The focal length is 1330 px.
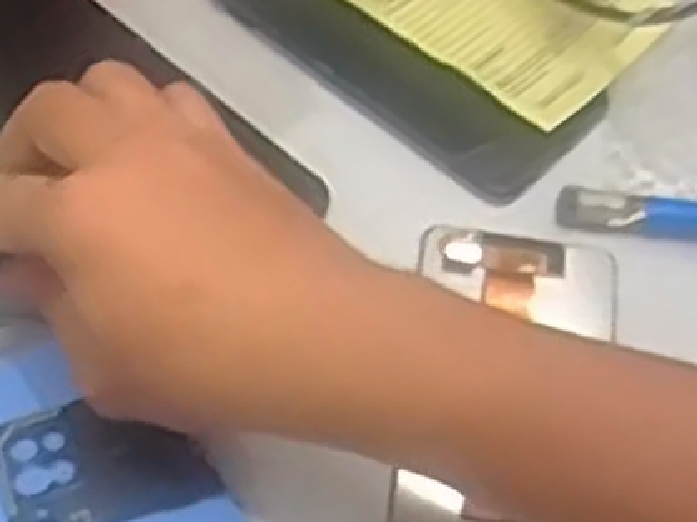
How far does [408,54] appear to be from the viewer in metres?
0.538

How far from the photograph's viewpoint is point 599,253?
0.507m

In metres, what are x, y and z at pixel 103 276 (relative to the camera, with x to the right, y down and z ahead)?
(-0.069, 0.004, 0.372)

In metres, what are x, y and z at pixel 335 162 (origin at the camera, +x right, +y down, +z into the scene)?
(-0.006, -0.038, 0.520)

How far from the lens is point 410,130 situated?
533 mm

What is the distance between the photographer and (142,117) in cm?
40.7

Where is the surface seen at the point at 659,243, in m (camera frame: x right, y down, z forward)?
(0.114, -0.006, 0.509)

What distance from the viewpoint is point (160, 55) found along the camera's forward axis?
530mm

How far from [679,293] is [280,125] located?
16.3 centimetres

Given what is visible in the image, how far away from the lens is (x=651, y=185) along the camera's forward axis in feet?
1.723

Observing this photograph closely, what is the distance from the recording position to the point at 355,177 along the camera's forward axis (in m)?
0.518

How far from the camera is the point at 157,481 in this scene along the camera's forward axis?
0.431 metres

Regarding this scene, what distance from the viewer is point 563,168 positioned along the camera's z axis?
525 mm
